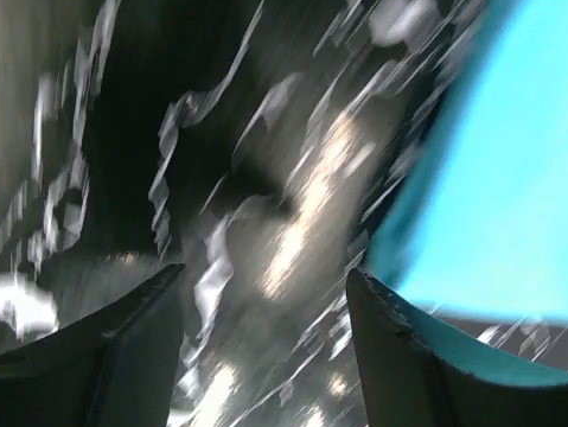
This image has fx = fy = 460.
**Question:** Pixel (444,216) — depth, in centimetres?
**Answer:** 18.5 centimetres

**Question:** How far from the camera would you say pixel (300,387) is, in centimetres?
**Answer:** 20.9 centimetres

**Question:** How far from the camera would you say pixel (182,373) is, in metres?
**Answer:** 0.182 metres

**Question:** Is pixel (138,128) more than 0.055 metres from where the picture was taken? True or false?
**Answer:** True

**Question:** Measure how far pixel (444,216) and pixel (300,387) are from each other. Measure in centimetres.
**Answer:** 9.9 centimetres

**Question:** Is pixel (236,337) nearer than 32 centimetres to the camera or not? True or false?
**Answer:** True

